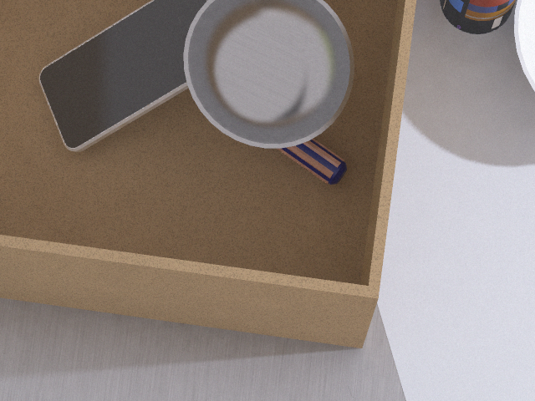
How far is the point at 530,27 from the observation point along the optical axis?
1239 mm

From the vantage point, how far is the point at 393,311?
1212 mm

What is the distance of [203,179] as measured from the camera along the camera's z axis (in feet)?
4.04

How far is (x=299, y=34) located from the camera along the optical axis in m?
1.19

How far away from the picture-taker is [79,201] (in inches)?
48.35

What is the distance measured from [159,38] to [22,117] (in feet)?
0.39

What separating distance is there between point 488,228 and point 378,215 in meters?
0.20

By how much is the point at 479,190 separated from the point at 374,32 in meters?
0.14

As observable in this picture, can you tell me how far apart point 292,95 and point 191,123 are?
0.09m

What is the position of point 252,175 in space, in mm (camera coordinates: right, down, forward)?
(-11, -17, 1233)

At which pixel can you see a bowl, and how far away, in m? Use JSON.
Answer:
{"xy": [269, 68], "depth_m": 1.184}

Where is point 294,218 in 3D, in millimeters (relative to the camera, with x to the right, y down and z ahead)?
(19, 13, 1226)

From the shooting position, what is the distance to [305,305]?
109.0cm

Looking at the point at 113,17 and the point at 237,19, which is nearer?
the point at 237,19

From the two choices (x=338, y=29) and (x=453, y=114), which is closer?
(x=338, y=29)

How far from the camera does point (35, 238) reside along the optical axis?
1.22 m

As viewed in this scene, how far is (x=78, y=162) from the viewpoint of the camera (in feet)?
4.05
